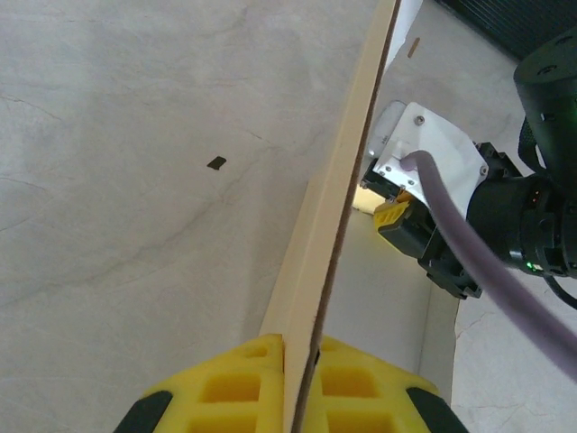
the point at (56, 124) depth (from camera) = 0.250 m
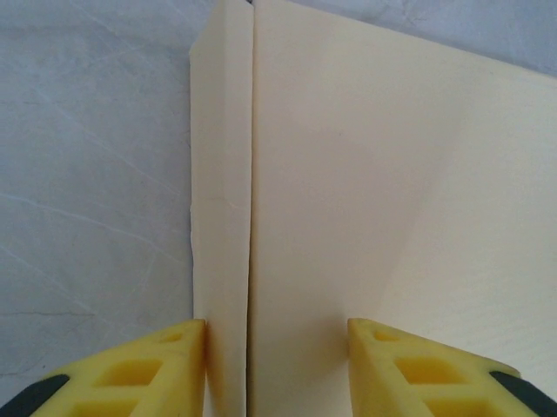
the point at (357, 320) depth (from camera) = 0.088 m
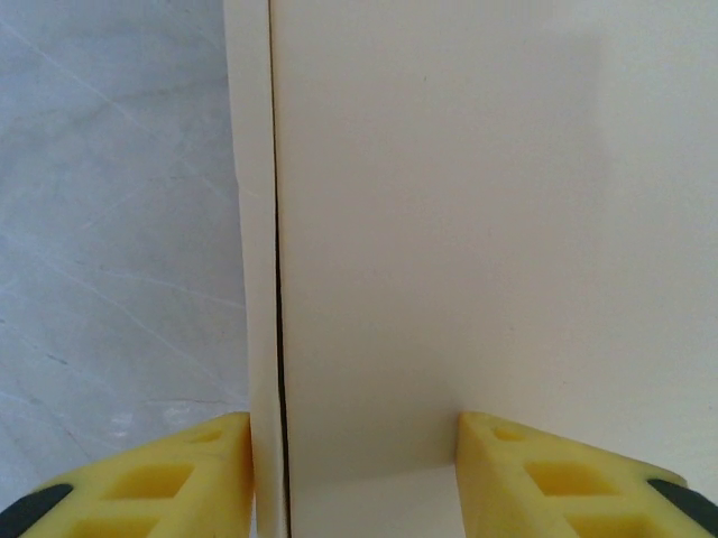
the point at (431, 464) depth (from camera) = 0.102 m
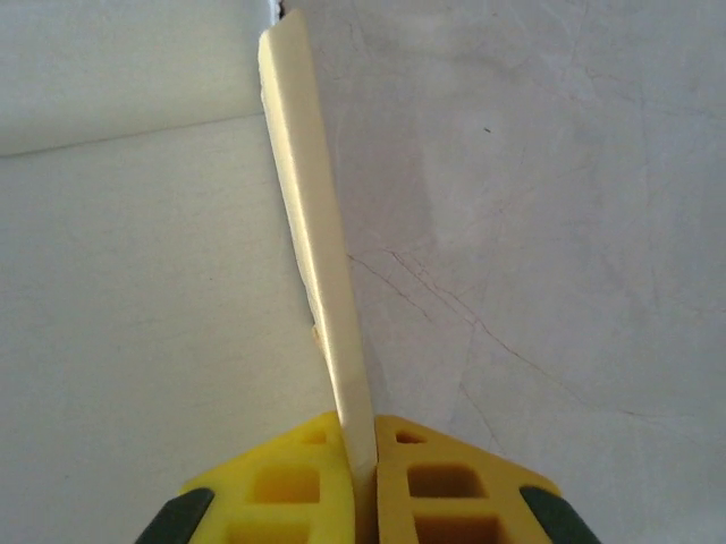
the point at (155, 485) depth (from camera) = 0.104 m
